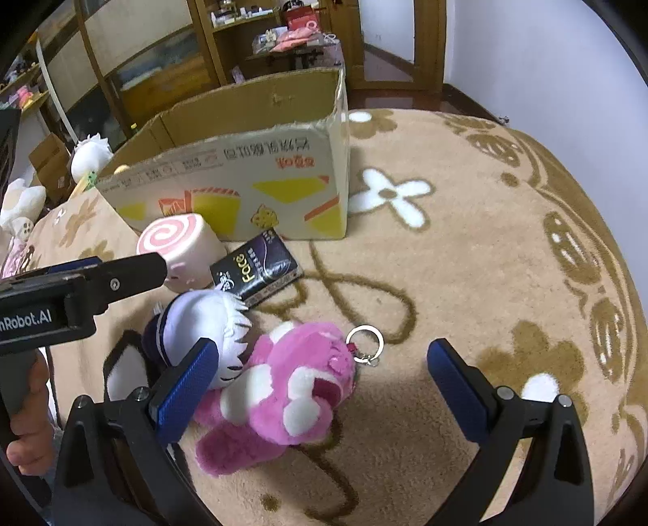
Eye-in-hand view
The straight-line distance between the open cardboard box at (242, 178) and the pink swirl roll cushion at (177, 242) is seven centimetres.
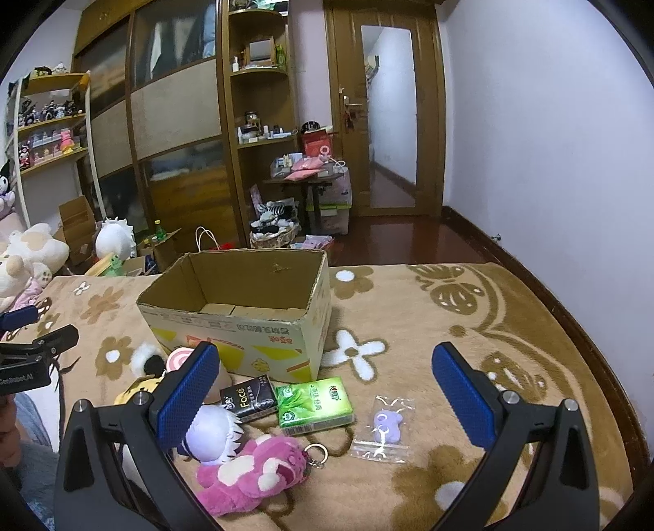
The straight-line distance between the black tissue pack at (247, 397) and the green tissue pack at (313, 401) is eight centimetres.
